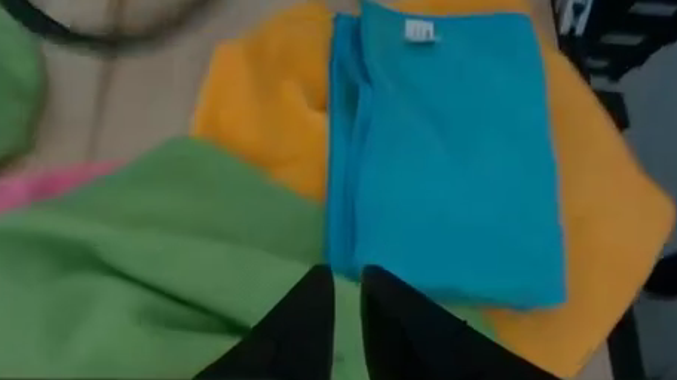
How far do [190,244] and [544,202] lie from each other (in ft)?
0.69

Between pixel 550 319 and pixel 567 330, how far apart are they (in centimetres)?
1.1

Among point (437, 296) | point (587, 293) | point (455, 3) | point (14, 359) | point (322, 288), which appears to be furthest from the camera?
point (455, 3)

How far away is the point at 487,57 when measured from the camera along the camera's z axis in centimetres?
33.2

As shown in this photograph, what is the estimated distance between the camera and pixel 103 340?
8.43 inches

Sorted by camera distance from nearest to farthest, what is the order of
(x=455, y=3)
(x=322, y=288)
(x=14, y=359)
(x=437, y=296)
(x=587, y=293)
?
(x=322, y=288) → (x=14, y=359) → (x=437, y=296) → (x=587, y=293) → (x=455, y=3)

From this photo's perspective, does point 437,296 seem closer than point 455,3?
Yes

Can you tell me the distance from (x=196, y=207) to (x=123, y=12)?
16.7cm

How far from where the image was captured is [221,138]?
1.001 ft

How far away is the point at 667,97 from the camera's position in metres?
1.43

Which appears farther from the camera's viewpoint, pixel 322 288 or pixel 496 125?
pixel 496 125

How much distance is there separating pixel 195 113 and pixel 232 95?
3.1 centimetres

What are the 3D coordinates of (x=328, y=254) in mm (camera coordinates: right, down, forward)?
(-6, 37, 276)

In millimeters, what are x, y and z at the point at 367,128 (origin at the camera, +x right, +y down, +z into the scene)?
(17, -37, 298)

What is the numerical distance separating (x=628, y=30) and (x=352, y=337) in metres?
0.48

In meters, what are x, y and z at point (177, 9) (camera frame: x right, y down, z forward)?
(-0.117, -0.131, 0.347)

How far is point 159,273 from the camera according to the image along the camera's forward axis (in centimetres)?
23.8

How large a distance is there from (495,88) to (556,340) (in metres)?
0.16

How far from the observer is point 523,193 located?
301mm

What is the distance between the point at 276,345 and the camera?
6.7 centimetres

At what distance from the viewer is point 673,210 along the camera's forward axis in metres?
0.33

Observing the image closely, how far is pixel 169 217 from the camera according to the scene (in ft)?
0.89

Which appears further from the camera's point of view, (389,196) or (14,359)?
(389,196)
